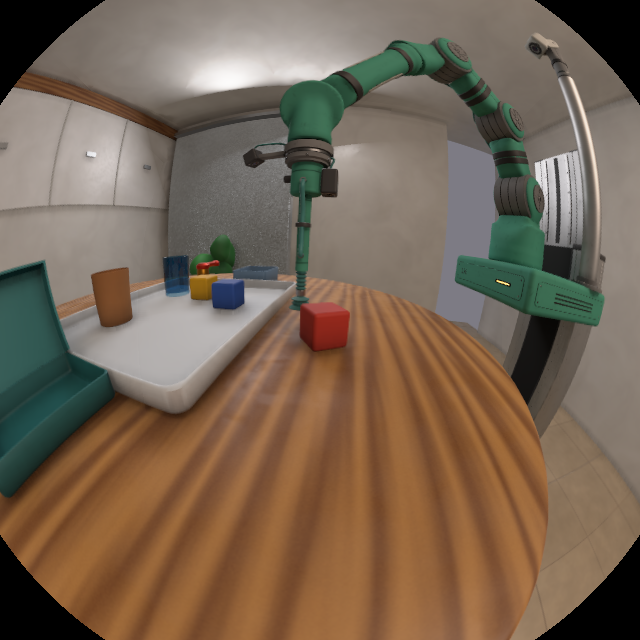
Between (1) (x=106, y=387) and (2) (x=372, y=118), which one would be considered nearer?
(1) (x=106, y=387)

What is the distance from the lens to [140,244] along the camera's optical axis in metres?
1.84

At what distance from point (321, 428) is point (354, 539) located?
0.09 metres

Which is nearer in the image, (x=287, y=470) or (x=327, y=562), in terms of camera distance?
(x=327, y=562)

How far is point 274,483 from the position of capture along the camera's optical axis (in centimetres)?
11.2

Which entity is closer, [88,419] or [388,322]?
[88,419]

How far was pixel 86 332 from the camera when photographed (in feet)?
0.82

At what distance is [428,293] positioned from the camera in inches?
83.99

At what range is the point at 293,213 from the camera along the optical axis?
6.647ft

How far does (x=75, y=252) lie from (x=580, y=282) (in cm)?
267.6

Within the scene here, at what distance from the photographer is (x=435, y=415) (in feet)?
0.57

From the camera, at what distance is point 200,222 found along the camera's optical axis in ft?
6.58

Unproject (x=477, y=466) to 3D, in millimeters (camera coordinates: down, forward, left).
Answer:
(104, 115, -112)

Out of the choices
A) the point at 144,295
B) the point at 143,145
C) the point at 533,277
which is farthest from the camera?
the point at 143,145

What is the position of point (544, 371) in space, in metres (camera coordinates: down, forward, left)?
(0.146, 0.426, -0.635)

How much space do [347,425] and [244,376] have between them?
0.374 ft

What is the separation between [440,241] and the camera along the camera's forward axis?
1.96 m

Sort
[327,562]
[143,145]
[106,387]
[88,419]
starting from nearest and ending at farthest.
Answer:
[327,562], [88,419], [106,387], [143,145]

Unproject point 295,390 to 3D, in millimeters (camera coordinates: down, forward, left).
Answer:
(65, 206, 22)

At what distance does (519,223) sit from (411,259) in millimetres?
1782

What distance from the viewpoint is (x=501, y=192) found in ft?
1.23

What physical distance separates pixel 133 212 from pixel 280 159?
1569 mm

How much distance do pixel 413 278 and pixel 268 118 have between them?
2.19m
